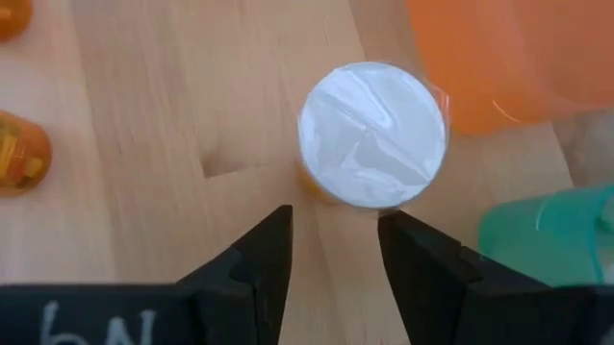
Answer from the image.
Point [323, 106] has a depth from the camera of 9 cm.
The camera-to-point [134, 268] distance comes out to 14 cm.
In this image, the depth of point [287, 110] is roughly 16 cm.
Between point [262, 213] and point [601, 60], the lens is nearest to point [262, 213].
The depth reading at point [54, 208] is 14 cm.
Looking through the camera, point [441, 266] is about 7 cm away.
